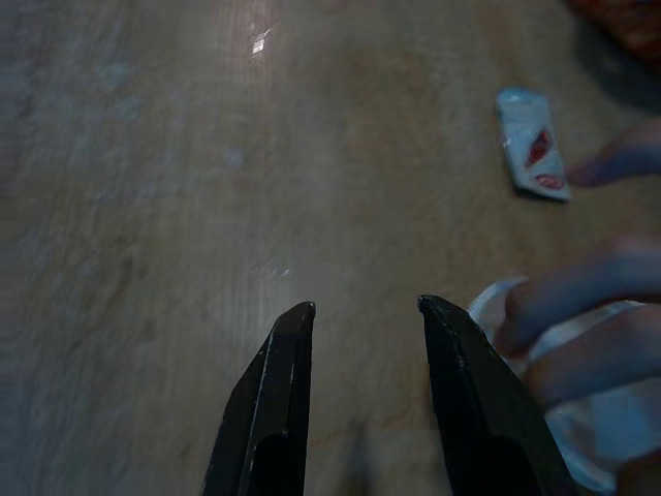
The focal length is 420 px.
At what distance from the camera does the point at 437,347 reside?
9.1cm

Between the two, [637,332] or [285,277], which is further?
[285,277]

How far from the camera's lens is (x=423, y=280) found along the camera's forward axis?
0.657 feet

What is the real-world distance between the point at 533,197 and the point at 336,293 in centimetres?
13.6

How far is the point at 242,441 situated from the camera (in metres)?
0.067

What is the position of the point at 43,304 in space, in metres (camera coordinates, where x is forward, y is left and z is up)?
(0.159, 0.109, -0.023)

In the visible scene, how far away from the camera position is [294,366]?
0.082 m

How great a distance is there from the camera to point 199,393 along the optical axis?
0.514 ft

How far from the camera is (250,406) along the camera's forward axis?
73 millimetres

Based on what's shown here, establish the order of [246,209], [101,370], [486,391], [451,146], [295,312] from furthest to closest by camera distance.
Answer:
[451,146], [246,209], [101,370], [295,312], [486,391]

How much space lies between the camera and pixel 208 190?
0.643 feet

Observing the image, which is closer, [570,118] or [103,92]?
[103,92]

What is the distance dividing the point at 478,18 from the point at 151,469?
0.345 meters

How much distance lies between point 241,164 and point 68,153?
0.077 metres

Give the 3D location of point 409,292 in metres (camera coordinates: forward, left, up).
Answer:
(0.196, -0.038, -0.023)

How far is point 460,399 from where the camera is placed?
0.251 feet

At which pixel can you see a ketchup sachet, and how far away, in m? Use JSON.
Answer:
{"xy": [534, 144], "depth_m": 0.258}

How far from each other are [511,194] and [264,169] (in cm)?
14.0
